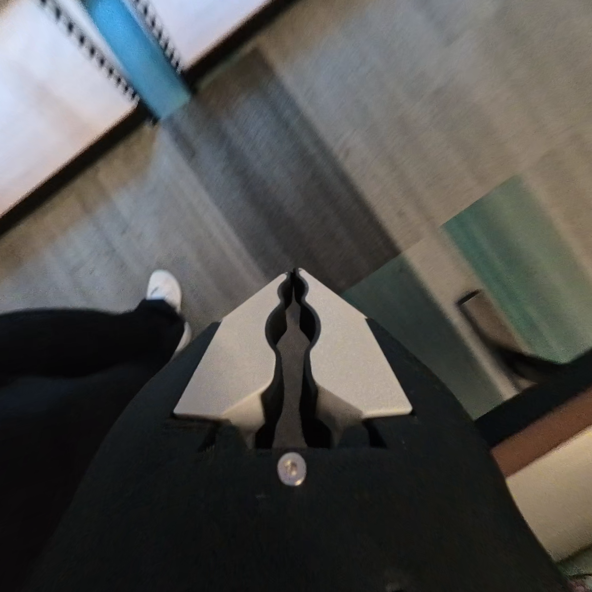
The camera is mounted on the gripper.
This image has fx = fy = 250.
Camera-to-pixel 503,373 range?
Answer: 863 millimeters
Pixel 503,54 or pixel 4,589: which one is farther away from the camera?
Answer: Pixel 503,54
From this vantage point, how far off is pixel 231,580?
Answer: 38 millimeters
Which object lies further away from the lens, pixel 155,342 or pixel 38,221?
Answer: Pixel 38,221
